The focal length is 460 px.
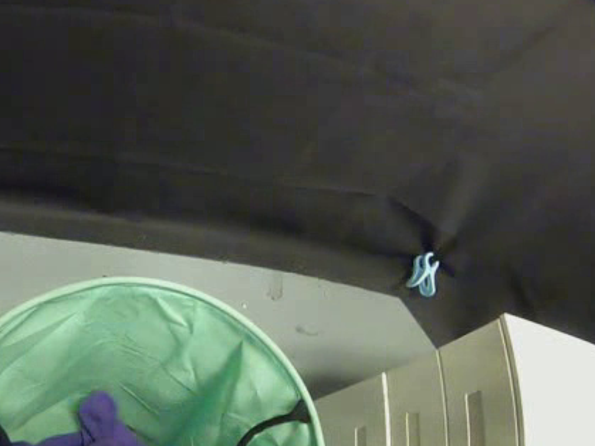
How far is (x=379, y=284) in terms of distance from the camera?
1193mm

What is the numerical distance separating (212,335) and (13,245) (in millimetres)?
598

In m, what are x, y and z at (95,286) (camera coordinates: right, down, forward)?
(-0.180, 0.063, 0.373)

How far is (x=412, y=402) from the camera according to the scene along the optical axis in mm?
564

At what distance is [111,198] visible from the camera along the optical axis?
800mm

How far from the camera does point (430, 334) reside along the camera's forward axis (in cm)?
122.9

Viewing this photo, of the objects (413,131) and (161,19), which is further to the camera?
(413,131)

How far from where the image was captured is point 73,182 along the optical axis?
29.37 inches

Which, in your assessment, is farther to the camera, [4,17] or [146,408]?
[146,408]

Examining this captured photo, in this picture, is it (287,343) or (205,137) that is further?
(287,343)

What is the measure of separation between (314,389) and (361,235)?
0.39 meters

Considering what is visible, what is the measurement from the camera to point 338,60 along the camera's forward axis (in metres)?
0.66

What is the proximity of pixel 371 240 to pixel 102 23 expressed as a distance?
2.461ft

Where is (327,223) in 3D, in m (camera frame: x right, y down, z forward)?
(0.065, -0.001, 0.990)

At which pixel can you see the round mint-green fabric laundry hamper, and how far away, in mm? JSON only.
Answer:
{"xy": [217, 340], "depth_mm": 458}

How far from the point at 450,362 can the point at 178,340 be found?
347 mm

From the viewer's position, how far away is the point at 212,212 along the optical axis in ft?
2.93

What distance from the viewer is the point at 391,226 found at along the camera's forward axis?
3.380 feet
